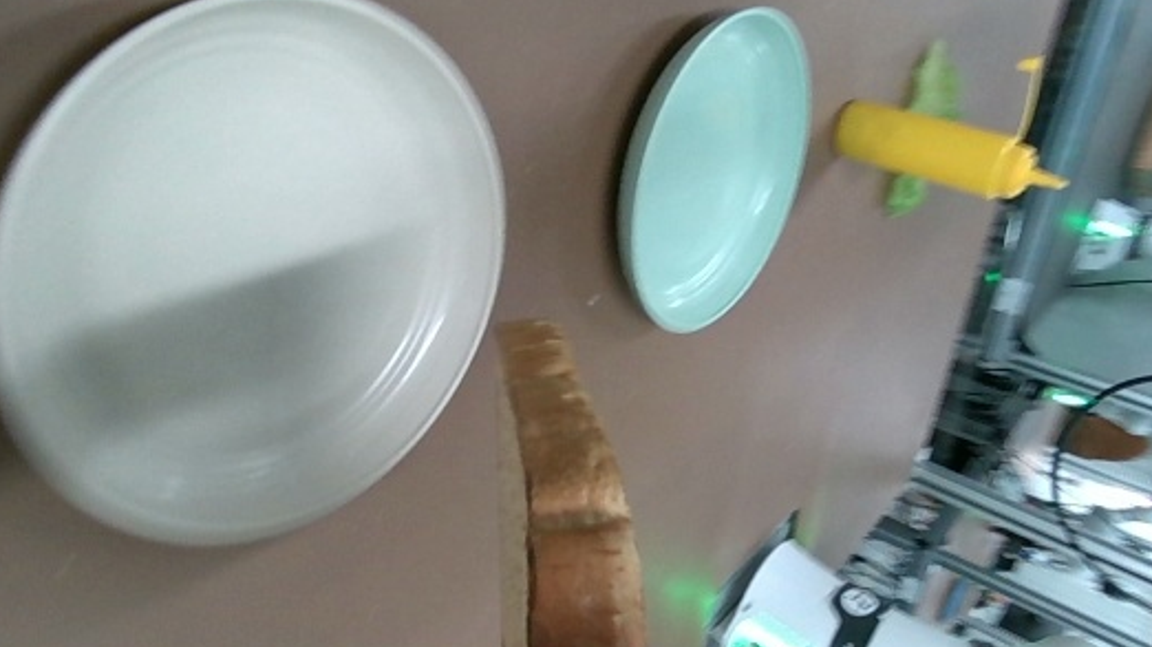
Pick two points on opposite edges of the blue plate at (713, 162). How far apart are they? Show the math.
True size ~ 19.6 cm
Edge pixels: (673, 329), (753, 10)
Size in the image = sqrt((753 - 673)**2 + (329 - 10)**2) = 329 px
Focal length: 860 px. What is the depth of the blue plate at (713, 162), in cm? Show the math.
Depth = focal length * true size / size in the image = 860 * 19.6 / 329 = 51.2 cm
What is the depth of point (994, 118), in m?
1.144
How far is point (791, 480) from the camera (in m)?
0.983
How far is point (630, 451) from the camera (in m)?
0.622
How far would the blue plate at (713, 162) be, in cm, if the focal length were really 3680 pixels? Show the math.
Depth = focal length * true size / size in the image = 3680 * 19.6 / 329 = 219.2 cm
